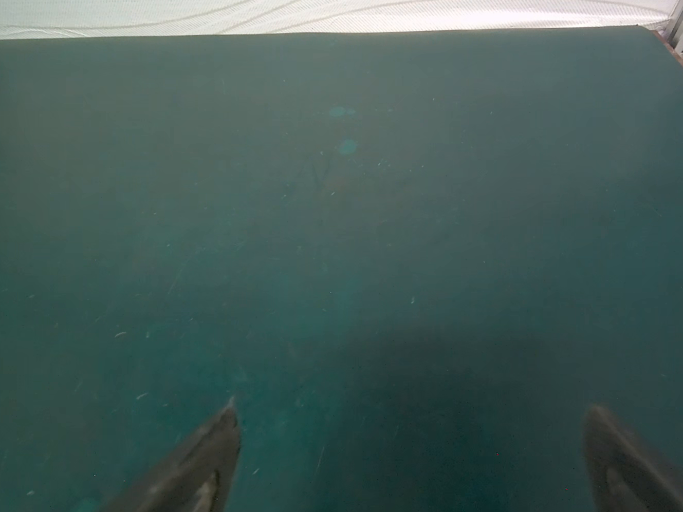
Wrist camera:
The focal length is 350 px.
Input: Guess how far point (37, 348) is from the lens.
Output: about 8.2in
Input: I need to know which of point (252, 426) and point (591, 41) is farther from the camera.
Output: point (591, 41)
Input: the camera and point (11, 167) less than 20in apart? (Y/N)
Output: Y
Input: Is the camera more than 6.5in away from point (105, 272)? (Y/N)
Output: Y
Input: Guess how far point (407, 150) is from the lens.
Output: about 9.8in
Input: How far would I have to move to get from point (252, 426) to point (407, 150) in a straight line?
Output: about 7.3in
